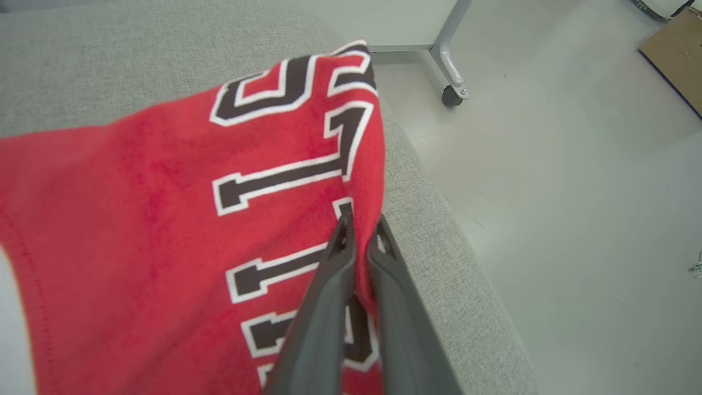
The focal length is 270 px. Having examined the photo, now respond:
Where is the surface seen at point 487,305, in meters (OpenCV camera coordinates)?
(0.094, 0.075, 0.183)

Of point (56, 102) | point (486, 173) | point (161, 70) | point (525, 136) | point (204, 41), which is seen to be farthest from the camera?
point (525, 136)

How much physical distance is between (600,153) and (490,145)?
415 millimetres

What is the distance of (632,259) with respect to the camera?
0.634m

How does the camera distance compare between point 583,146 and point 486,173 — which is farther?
point 583,146

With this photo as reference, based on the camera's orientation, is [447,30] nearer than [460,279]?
No

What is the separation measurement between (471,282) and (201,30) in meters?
0.309

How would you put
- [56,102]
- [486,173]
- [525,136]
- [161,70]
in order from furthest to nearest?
1. [525,136]
2. [486,173]
3. [161,70]
4. [56,102]

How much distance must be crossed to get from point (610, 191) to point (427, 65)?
0.672 meters

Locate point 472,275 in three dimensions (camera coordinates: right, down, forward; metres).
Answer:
(0.087, 0.056, 0.190)

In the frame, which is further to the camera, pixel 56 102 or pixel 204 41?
pixel 204 41

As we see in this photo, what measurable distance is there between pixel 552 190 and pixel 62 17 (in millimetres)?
963

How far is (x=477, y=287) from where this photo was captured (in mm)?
187

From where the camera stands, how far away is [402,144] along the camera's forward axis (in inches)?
9.04

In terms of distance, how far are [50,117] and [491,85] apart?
3.322 ft

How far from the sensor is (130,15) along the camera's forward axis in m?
0.228

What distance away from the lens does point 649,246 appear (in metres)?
0.663

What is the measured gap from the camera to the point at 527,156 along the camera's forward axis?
76.9 centimetres

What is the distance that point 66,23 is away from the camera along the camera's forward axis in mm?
206

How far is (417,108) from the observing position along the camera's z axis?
79.4 centimetres

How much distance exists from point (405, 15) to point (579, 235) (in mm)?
740

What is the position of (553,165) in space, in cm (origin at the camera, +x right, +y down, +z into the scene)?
(59.2, -9.0, 77.4)

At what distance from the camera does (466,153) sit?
2.371 ft
